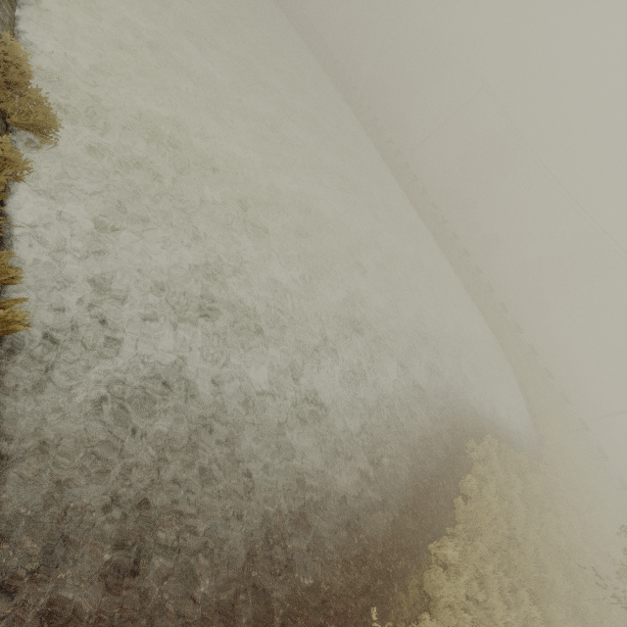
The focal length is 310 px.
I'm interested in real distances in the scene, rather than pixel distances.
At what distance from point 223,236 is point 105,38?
25.0 ft

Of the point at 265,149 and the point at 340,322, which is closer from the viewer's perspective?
the point at 340,322

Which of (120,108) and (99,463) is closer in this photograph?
(99,463)

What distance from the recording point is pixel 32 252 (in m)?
4.59

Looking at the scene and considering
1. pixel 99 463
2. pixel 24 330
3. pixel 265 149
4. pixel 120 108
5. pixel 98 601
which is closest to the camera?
pixel 98 601

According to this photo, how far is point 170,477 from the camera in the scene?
13.6 feet

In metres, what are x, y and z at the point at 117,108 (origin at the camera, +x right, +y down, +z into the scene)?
(-4.97, -5.20, 7.94)

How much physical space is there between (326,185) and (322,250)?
6164mm

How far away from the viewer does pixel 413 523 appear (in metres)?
6.75

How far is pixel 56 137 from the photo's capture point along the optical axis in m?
6.09

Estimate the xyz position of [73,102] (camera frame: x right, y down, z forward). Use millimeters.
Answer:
(-5339, -4706, 6988)

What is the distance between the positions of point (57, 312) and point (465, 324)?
20414 mm

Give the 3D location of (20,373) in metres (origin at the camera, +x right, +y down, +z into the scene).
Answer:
(-3.47, 0.71, 3.71)

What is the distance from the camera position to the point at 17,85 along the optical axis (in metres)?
5.65

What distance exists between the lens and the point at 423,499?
24.3ft

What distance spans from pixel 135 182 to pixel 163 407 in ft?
16.8

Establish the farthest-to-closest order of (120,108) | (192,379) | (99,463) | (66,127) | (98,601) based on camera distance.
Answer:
(120,108)
(66,127)
(192,379)
(99,463)
(98,601)

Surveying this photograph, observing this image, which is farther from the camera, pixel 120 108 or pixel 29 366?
pixel 120 108

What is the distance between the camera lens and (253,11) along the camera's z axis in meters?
27.2
